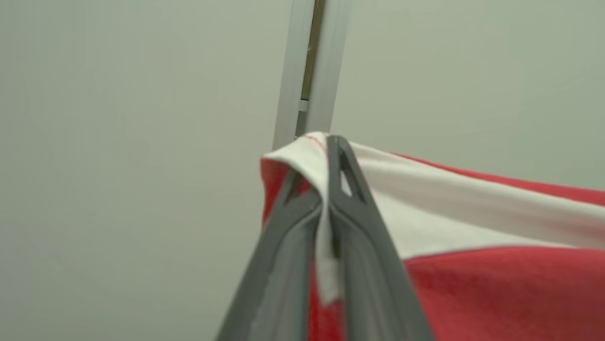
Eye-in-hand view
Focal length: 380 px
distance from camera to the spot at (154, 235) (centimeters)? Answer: About 51 centimetres from the camera.
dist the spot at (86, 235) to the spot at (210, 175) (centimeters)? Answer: Straight line: 17 centimetres.
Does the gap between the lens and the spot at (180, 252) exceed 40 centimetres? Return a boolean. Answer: true
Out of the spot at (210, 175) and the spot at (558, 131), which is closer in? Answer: Looks like the spot at (210, 175).
